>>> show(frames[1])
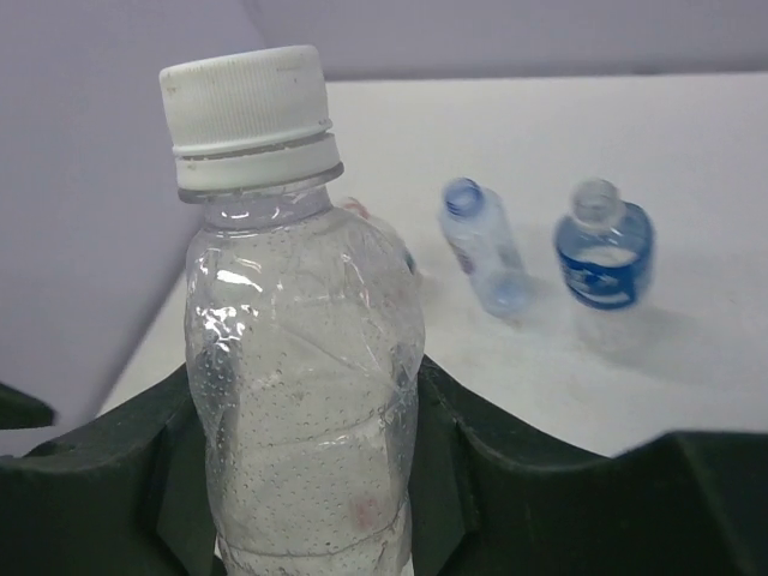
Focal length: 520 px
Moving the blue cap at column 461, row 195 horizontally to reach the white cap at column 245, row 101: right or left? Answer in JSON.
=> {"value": "left"}
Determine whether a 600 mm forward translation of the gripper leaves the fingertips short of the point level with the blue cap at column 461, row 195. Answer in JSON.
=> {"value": false}
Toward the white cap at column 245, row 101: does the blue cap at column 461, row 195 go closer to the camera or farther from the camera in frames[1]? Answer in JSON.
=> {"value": "closer"}
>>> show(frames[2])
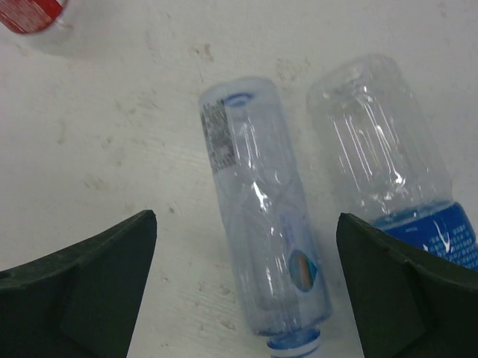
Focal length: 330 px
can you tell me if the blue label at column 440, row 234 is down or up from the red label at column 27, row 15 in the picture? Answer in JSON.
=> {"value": "down"}
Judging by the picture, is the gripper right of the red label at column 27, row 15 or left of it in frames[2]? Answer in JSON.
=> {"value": "right"}
